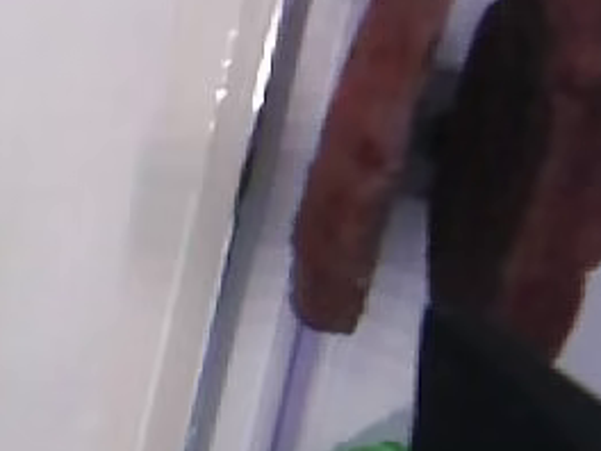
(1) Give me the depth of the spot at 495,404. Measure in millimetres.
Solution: about 103 millimetres
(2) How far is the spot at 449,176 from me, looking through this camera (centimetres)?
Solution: about 27.0 centimetres
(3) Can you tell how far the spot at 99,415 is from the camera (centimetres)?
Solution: about 30.6 centimetres
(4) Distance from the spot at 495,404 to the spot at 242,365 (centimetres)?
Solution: about 20.8 centimetres
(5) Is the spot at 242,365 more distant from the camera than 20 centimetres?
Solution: yes
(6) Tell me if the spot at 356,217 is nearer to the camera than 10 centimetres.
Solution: no
